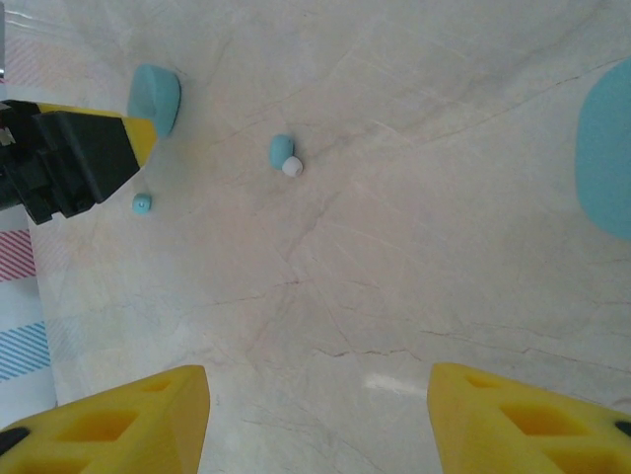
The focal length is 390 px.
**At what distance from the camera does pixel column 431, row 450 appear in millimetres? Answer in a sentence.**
The camera is separated from pixel column 431, row 450 by 208 mm.

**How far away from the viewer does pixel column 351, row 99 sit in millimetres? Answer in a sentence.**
Relative to the camera, pixel column 351, row 99 sits at a depth of 212 mm.

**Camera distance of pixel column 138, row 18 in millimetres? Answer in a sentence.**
Measured from the camera, pixel column 138, row 18 is 343 mm away.

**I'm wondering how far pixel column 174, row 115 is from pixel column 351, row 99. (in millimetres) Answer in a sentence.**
In the real scene, pixel column 351, row 99 and pixel column 174, row 115 are separated by 172 mm, point to point.

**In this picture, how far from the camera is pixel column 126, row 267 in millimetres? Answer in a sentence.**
Pixel column 126, row 267 sits 426 mm from the camera.

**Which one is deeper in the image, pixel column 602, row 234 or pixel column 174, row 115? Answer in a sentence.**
Measured from the camera, the farther of pixel column 174, row 115 and pixel column 602, row 234 is pixel column 174, row 115.

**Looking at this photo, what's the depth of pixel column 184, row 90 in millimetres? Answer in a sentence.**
The distance between the lens and pixel column 184, row 90 is 311 mm.

